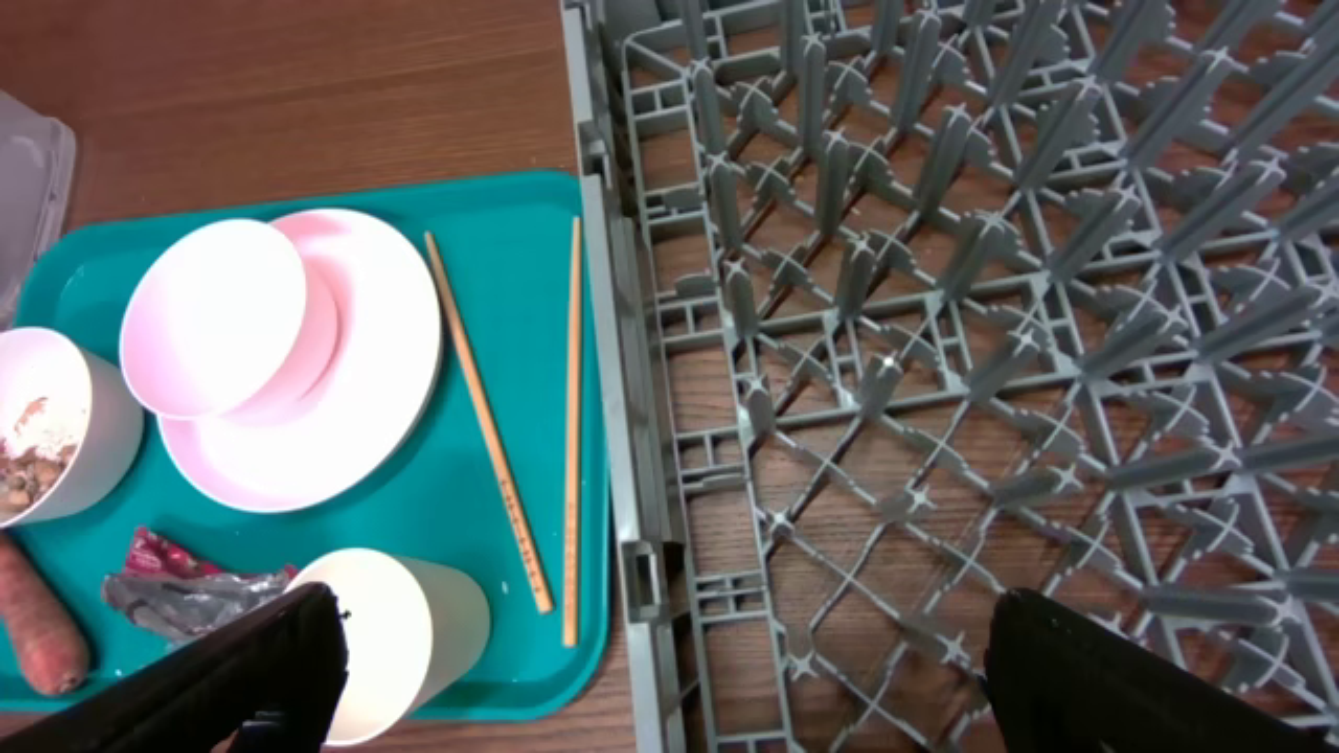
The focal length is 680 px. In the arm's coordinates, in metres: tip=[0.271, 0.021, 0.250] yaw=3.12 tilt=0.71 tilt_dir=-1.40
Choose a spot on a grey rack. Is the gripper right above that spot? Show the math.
Grey rack: pixel (942, 314)
Spot straight below the gripper: (745, 575)
Error right in the picture ≈ 0.104 m
Error up in the picture ≈ 0.130 m
Picture right, in the arm's axes = (cos(yaw), sin(yaw)) = (cos(3.12), sin(3.12)) = (-1.000, 0.022)
Picture up, in the arm's axes = (-sin(yaw), cos(yaw)) = (-0.022, -1.000)
Move = error right * picture right + error up * picture up = 0.104 * (-1.000, 0.022) + 0.130 * (-0.022, -1.000) = (-0.107, -0.128) m
Target = tip + move = (0.271, 0.021) + (-0.107, -0.128) = (0.164, -0.107) m
Distance to move = sqrt((-0.107)^2 + (-0.128)^2) = 0.167 m
Lined up (within 0.02 m)? 0.167 >= 0.02, so no
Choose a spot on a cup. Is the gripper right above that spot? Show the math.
Cup: pixel (388, 615)
Spot straight below the gripper: (745, 575)
Error right in the picture ≈ -0.142 m
Error up in the picture ≈ -0.016 m
Picture right, in the arm's axes = (cos(yaw), sin(yaw)) = (cos(3.12), sin(3.12)) = (-1.000, 0.022)
Picture up, in the arm's axes = (-sin(yaw), cos(yaw)) = (-0.022, -1.000)
Move = error right * picture right + error up * picture up = -0.142 * (-1.000, 0.022) + (-0.016) * (-0.022, -1.000) = (0.142, 0.013) m
Target = tip + move = (0.271, 0.021) + (0.142, 0.013) = (0.413, 0.034) m
Distance to move = sqrt(0.142^2 + 0.013^2) = 0.143 m
Lined up (within 0.02 m)? 0.143 >= 0.02, so no
